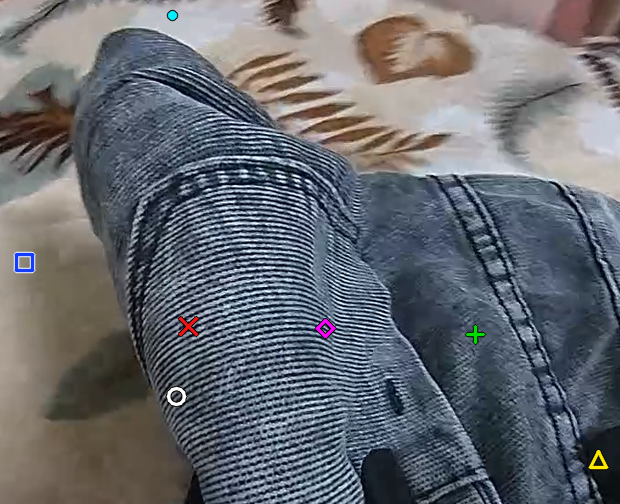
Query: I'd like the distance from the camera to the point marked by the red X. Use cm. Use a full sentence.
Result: From where the picture was taken, the point marked by the red X is about 9.8 cm away.
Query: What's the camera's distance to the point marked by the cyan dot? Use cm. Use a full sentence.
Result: Judging by eye, the point marked by the cyan dot is 43.2 cm from the camera.
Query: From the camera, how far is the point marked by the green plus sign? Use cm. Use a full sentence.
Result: The point marked by the green plus sign is at a depth of 14.5 cm.
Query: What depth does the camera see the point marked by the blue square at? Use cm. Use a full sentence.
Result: The distance from the camera to the point marked by the blue square is 24.3 cm.
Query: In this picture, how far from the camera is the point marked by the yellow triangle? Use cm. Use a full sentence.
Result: From the lens, the point marked by the yellow triangle is about 13.0 cm away.
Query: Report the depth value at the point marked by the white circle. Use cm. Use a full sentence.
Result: The camera sees the point marked by the white circle at a depth of 9.5 cm.
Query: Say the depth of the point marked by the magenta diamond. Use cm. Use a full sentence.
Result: The distance from the camera to the point marked by the magenta diamond is 10.8 cm.
